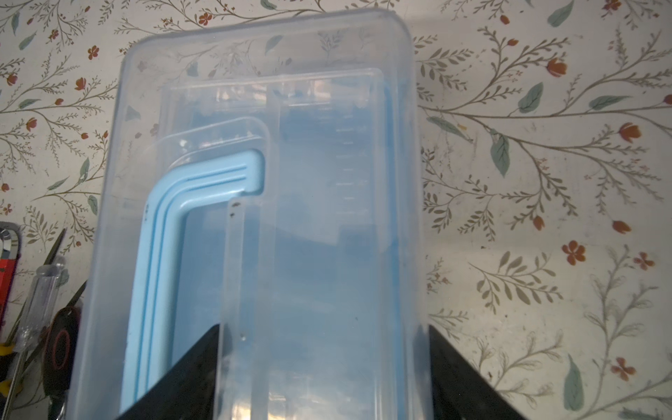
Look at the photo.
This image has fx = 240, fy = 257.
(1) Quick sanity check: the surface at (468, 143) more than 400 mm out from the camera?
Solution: Nope.
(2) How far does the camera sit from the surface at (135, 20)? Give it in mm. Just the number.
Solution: 284
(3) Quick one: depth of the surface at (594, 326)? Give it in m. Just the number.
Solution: 0.174
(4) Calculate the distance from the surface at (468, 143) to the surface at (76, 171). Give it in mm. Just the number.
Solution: 408
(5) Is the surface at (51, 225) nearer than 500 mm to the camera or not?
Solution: Yep.
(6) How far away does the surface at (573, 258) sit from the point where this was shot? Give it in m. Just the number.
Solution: 0.183
